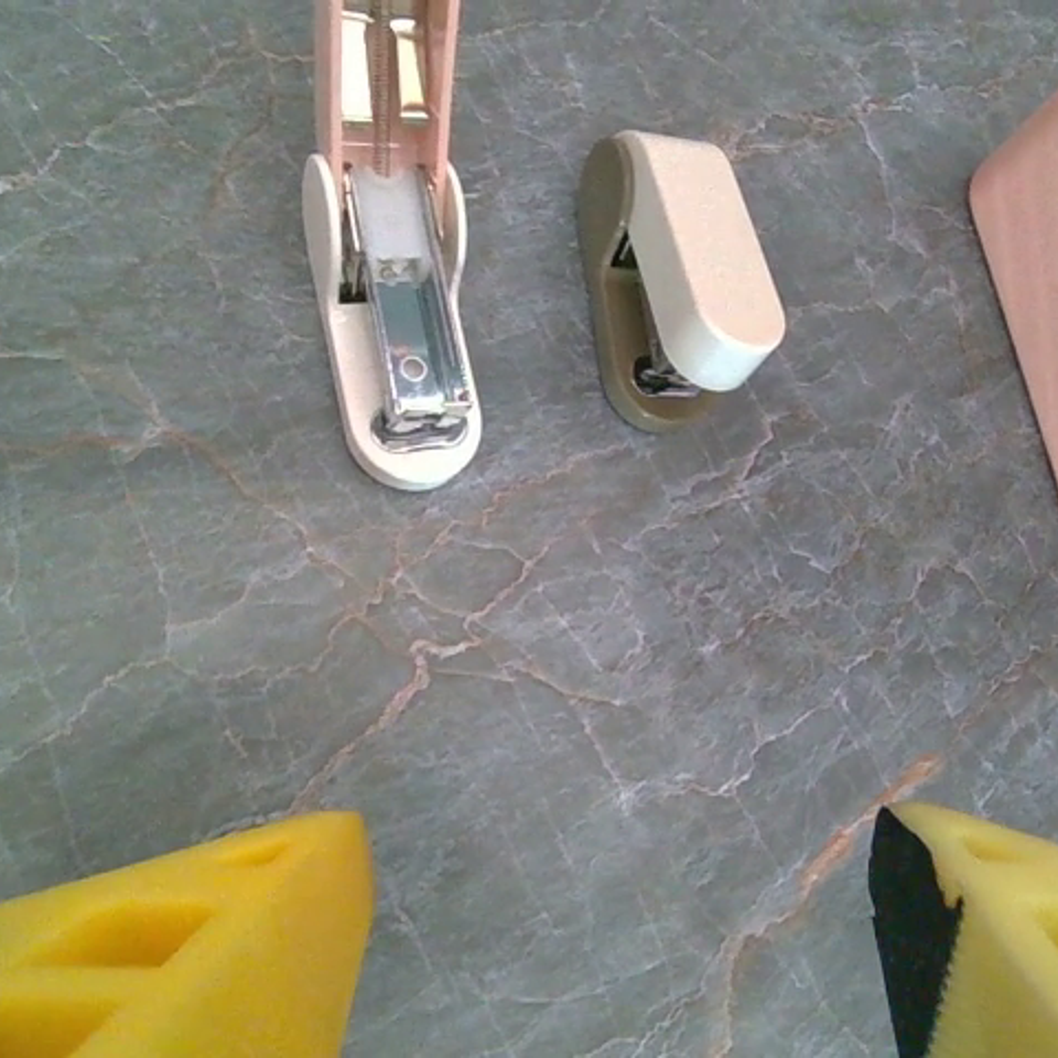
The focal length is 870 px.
- Report the depth value at the stapler @ (686,303). In cm, please. Roughly is fine. Answer in JSON.
- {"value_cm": 17}
- Actual length of the stapler @ (686,303), please. In cm, please. Roughly is fine. Answer in JSON.
- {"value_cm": 6}
